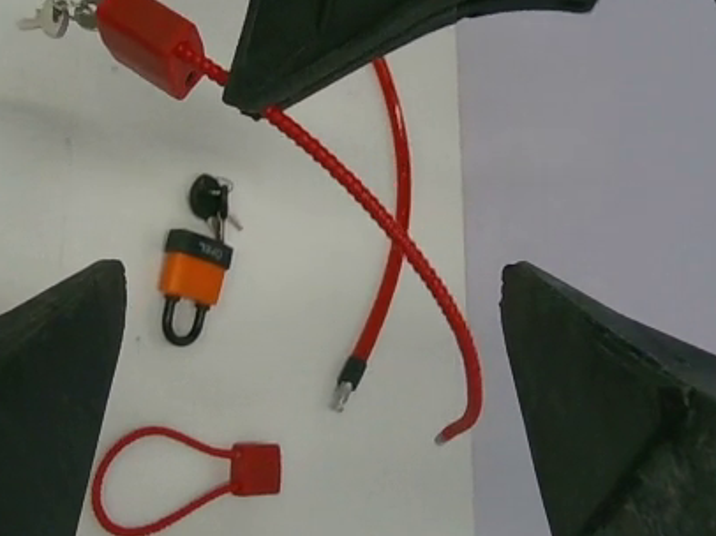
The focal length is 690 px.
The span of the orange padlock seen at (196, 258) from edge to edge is 42 mm.
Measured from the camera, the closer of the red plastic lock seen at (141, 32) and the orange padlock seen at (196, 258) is the red plastic lock.
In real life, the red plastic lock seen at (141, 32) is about 36 mm long.
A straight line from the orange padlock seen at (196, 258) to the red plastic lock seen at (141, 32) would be 247 mm long.
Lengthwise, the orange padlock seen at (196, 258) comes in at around 71 mm.
